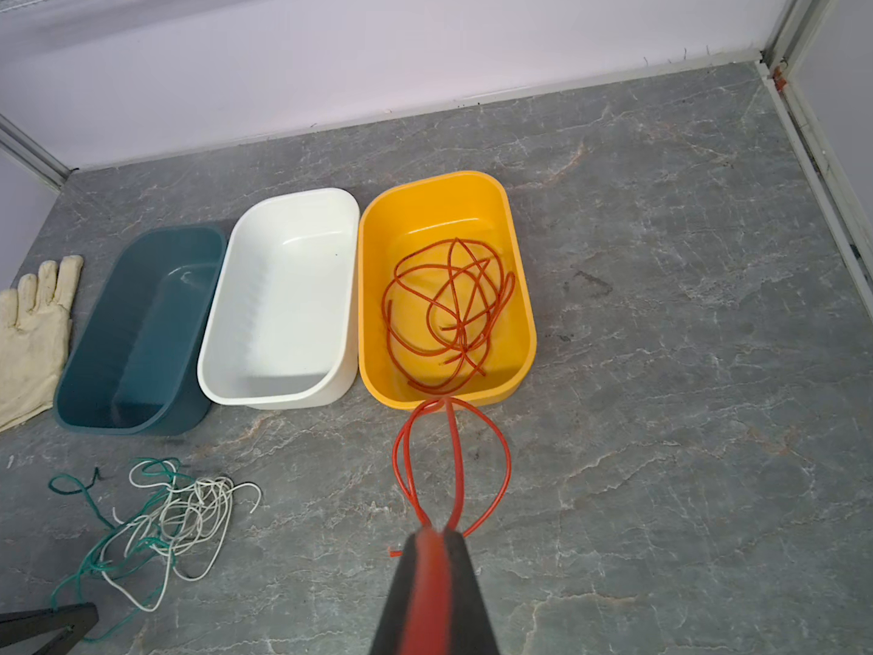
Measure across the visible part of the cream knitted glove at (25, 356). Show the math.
True size ~ 24.4 cm
Edge pixels: (10, 427), (46, 262)
Size in the image = sqrt((46 - 10)**2 + (427 - 262)**2) = 169 px
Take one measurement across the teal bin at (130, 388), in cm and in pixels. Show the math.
True size ~ 23.8 cm
Edge pixels: (129, 434), (149, 232)
Size in the image = sqrt((149 - 129)**2 + (434 - 232)**2) = 203 px
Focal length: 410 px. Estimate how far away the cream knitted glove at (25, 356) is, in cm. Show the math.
Distance from the camera = focal length * true size / size in the image = 410 * 24.4 / 169 = 59.2 cm
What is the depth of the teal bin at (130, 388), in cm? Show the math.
Distance from the camera = focal length * true size / size in the image = 410 * 23.8 / 203 = 48.1 cm
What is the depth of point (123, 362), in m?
0.515
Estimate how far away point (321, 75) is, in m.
0.605
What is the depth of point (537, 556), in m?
0.345
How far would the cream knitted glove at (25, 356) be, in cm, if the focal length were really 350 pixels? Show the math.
Distance from the camera = focal length * true size / size in the image = 350 * 24.4 / 169 = 50.5 cm
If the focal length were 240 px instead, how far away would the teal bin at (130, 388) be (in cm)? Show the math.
Distance from the camera = focal length * true size / size in the image = 240 * 23.8 / 203 = 28.1 cm
